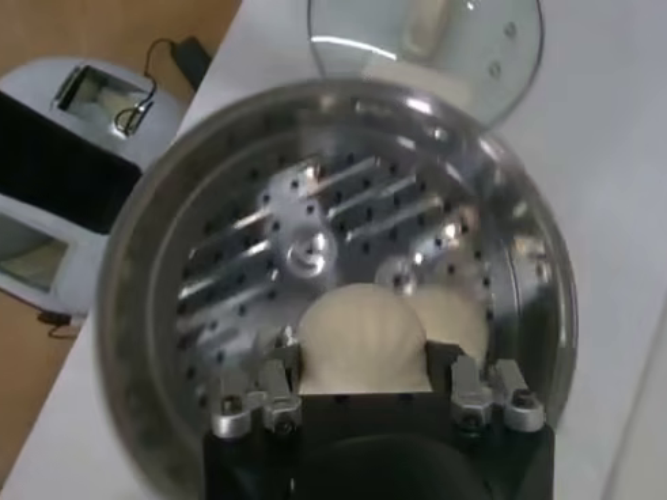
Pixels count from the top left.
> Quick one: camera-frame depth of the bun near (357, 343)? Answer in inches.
9.0
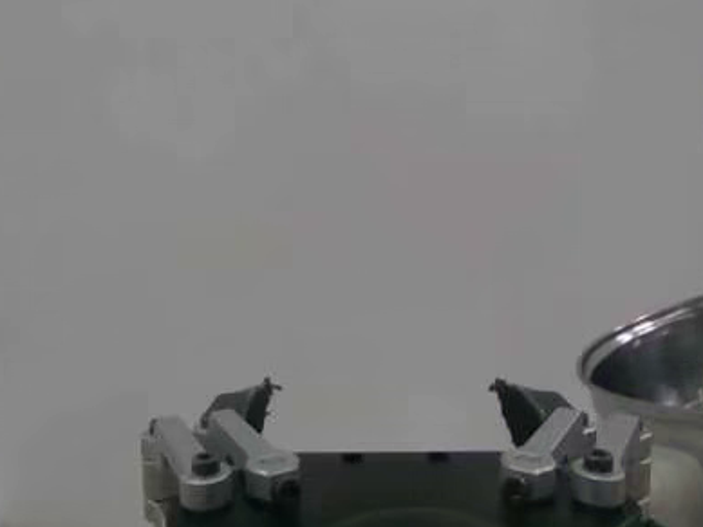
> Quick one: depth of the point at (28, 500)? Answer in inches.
27.5
